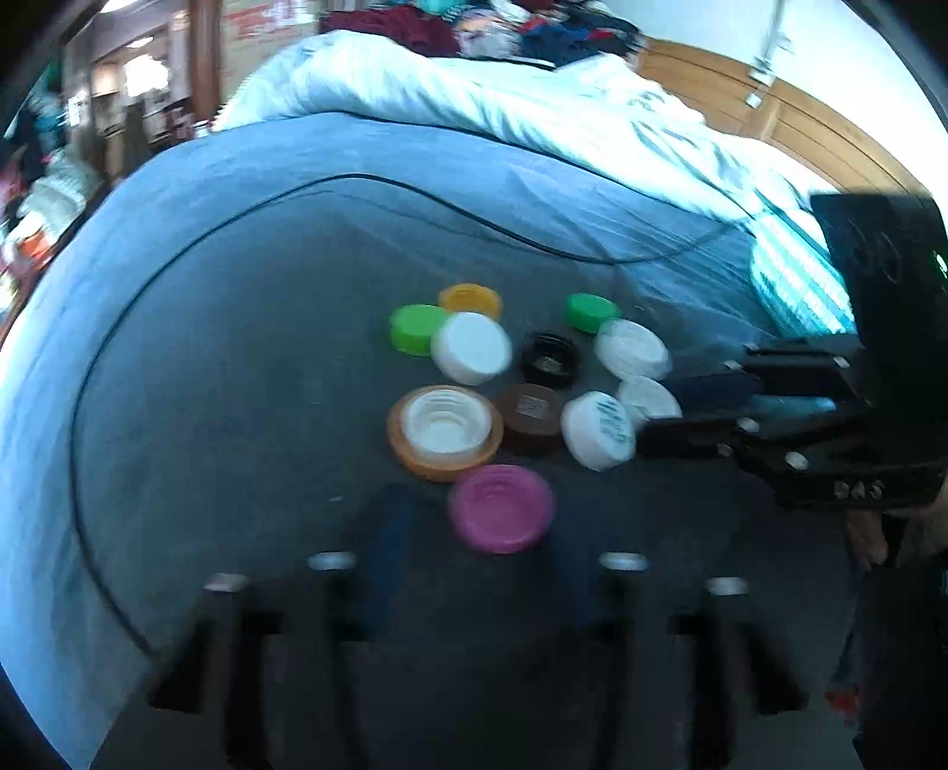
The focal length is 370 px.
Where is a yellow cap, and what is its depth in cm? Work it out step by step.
Pixel: (462, 298)
Edge pixels: (439, 293), (502, 305)
Apparent size = √((502 − 439)² + (305 − 293)²) = 64 px
True size ≈ 3.3 cm
Distance = focal length × true size / apparent size = 370 × 3.3 / 64 = 19.1 cm
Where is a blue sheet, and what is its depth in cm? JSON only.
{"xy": [235, 404], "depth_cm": 13.7}
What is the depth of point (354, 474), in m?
0.126
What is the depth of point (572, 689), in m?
0.085
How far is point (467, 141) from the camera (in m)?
0.468
